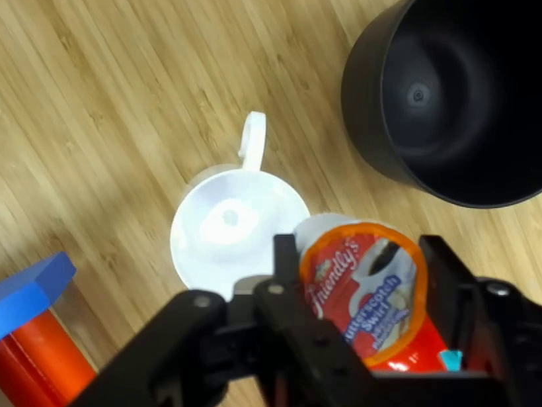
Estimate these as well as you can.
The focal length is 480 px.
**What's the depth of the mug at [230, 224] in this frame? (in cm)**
24.1 cm.

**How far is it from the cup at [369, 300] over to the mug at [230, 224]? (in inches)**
4.0 in.

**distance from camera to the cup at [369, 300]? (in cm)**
15.5 cm.

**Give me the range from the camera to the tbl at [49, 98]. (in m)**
0.294 m.

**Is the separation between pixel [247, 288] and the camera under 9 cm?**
Nope.

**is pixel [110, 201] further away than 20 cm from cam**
Yep.

